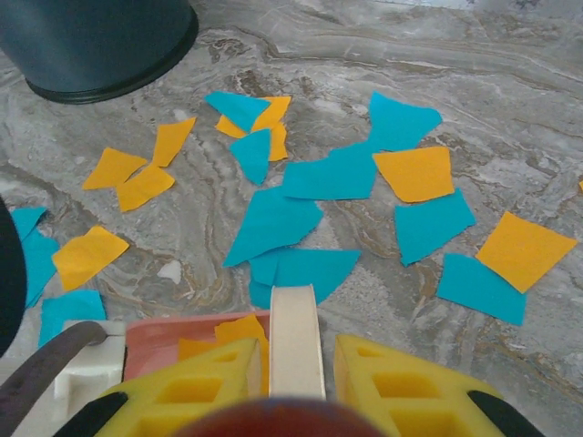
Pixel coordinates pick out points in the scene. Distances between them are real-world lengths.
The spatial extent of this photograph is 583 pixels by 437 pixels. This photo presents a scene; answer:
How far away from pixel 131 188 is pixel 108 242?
57 millimetres

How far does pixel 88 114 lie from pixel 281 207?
26.8 cm

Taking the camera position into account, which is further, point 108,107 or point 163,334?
point 108,107

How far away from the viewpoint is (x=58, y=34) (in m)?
0.35

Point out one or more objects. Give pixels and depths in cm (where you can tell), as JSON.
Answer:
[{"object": "dustpan", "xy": [164, 337], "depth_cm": 25.2}, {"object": "brush", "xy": [294, 337]}, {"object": "bin", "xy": [90, 40], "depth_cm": 36.1}]

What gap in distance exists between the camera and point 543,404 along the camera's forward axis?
212 mm

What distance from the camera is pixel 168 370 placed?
71 millimetres

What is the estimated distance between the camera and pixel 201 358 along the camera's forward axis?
3.00 inches

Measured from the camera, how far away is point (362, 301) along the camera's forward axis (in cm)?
25.7

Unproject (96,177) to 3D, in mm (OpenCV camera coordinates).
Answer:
(-195, -42, 351)

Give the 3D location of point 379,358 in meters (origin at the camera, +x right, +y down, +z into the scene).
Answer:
(0.018, 0.029, 0.074)

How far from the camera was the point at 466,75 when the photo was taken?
36.1 centimetres

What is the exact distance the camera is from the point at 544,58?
1.181 ft

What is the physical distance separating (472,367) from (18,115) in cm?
52.9

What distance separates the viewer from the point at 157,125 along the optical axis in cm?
38.0

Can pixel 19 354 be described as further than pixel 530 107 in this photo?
No

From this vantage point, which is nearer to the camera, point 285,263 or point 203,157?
point 285,263

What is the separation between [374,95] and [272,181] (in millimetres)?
142
